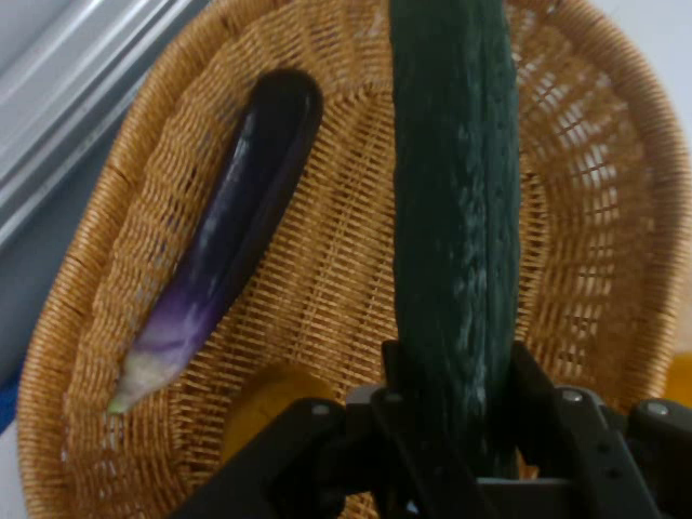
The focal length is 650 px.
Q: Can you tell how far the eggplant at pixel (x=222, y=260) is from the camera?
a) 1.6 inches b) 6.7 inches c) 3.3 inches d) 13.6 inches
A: d) 13.6 inches
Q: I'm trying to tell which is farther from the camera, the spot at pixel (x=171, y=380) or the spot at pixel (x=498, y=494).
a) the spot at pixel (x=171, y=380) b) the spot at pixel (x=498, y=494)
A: a) the spot at pixel (x=171, y=380)
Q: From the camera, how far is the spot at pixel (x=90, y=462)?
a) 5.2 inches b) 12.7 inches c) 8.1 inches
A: b) 12.7 inches
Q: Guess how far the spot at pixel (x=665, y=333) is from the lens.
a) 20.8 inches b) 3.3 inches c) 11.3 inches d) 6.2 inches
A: c) 11.3 inches
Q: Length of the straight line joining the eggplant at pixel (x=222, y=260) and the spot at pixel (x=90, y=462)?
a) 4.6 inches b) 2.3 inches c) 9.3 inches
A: a) 4.6 inches
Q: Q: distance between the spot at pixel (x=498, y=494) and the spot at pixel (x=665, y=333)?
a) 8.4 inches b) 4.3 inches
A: a) 8.4 inches
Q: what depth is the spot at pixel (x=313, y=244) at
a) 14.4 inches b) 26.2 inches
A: a) 14.4 inches
